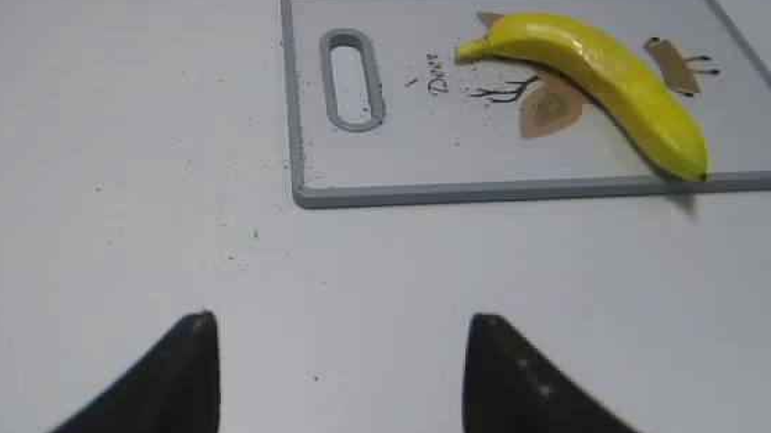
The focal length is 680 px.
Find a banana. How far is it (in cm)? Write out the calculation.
Location: (563, 43)
Edges: (491, 26), (702, 137)
Apparent span = √((702 − 491)² + (137 − 26)²) = 238 px
Actual span ≈ 16.5 cm
Distance from the camera = focal length × actual span / apparent span = 680 × 16.5 / 238 = 47.1 cm
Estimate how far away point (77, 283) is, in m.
0.381
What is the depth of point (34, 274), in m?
0.384
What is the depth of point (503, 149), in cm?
45.9
